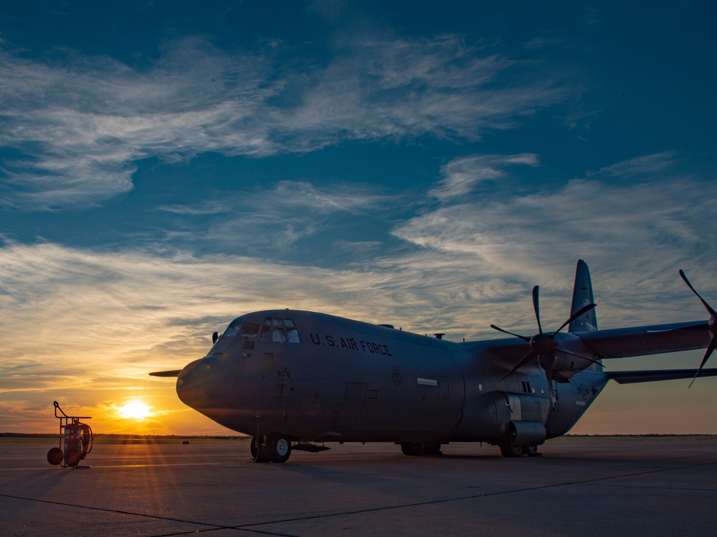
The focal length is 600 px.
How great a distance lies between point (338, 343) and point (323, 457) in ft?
19.2

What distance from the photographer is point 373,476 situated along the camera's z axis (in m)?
13.9

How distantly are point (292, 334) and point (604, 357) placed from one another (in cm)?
1488

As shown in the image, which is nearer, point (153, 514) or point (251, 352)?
point (153, 514)

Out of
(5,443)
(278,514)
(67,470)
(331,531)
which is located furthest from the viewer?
(5,443)

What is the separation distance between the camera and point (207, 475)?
13938mm

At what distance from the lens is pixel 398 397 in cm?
2213

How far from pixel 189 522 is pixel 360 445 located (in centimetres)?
4886

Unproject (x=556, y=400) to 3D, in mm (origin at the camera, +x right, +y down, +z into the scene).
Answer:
(9839, 6566, 29936)

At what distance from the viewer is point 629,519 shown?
7.54 metres

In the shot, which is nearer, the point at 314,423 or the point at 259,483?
the point at 259,483

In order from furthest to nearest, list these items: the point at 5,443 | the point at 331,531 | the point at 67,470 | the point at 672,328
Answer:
1. the point at 5,443
2. the point at 672,328
3. the point at 67,470
4. the point at 331,531

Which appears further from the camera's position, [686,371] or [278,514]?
[686,371]

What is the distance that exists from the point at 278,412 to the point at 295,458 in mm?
5314

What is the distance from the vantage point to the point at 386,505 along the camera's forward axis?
28.5 ft

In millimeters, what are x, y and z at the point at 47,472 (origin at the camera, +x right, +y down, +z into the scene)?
(-7707, 5066, 14810)

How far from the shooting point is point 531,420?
28172 mm

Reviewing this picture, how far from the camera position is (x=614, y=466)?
1817 centimetres

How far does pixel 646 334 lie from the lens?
24.4 m

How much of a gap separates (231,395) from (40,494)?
804 cm

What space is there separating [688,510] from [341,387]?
1269cm

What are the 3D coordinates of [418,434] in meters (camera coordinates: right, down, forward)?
(2.39, 6.66, 24.06)

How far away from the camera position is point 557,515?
780 centimetres
